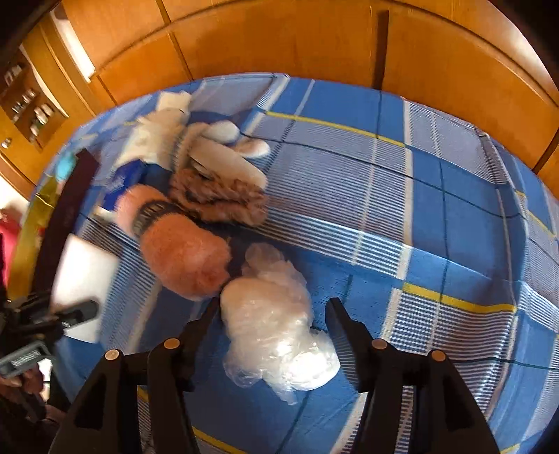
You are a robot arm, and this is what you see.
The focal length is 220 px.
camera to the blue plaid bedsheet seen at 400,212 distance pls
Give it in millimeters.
158 millimeters
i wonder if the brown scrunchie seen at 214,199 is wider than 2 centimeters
yep
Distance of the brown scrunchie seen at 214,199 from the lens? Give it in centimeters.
15.5 centimeters
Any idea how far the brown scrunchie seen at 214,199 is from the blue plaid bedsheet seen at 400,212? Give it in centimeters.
15.2 centimeters
